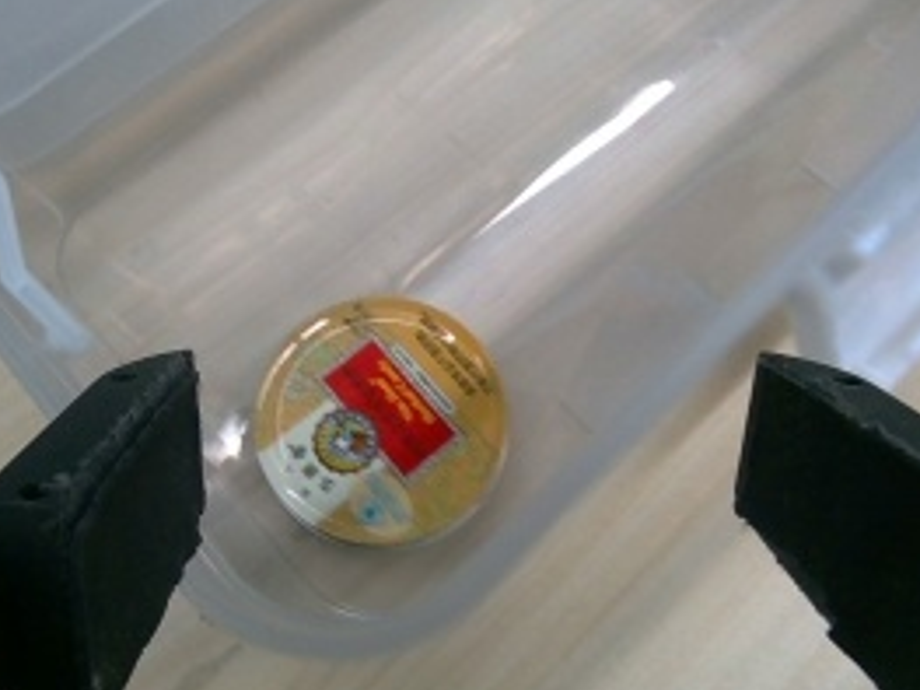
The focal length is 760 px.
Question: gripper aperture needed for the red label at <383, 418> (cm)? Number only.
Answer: 1.5

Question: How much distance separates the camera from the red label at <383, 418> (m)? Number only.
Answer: 0.208

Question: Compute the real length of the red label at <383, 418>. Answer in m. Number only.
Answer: 0.034

